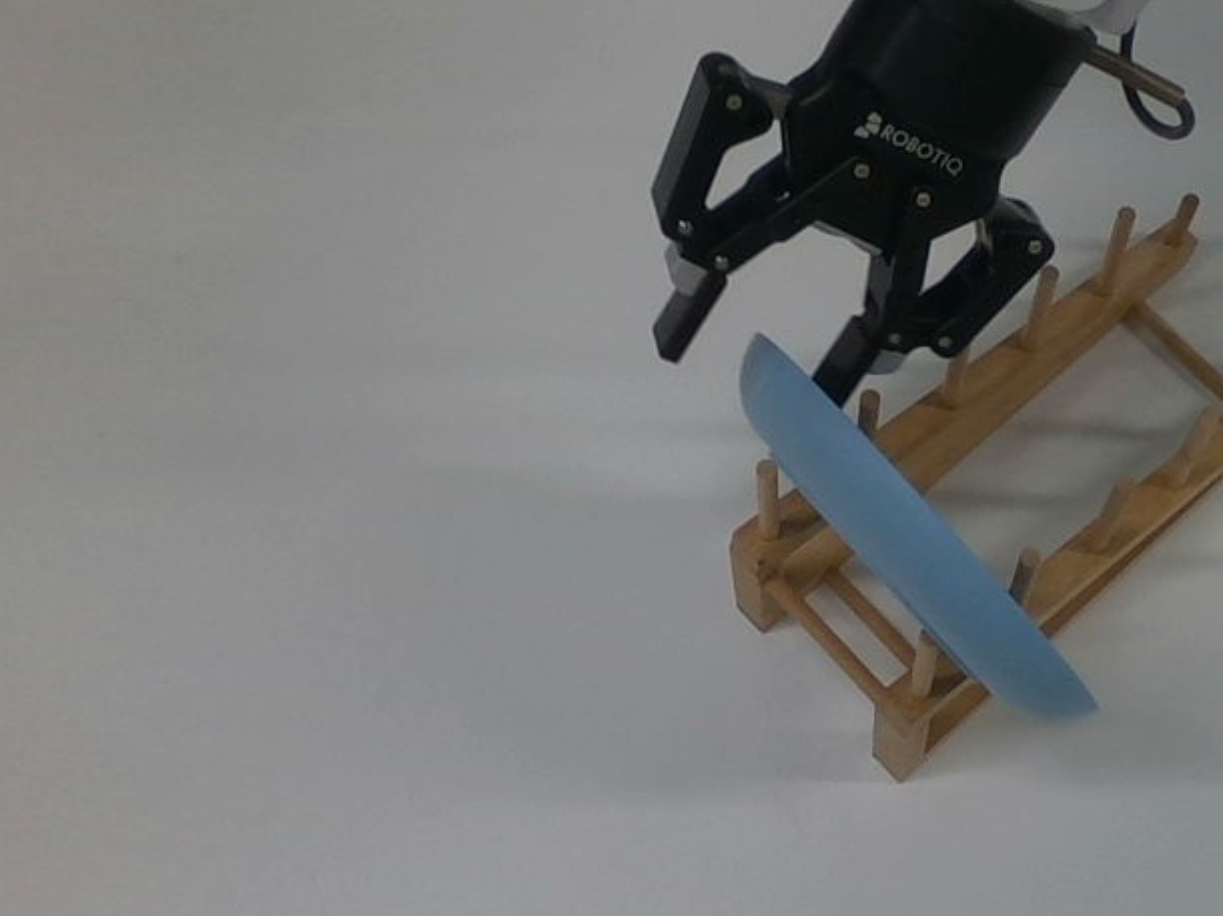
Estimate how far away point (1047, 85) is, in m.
0.57
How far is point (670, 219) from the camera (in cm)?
58.7
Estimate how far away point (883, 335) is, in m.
0.63
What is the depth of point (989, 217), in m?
0.62
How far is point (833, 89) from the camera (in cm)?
57.7
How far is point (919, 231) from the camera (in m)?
0.60
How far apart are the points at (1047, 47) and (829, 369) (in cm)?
15.4
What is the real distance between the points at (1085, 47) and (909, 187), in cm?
7.4
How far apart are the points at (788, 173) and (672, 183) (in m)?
0.04
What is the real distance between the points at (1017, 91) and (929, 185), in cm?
5.0
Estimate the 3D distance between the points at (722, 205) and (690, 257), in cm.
2.3
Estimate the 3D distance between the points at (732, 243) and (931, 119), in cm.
8.3
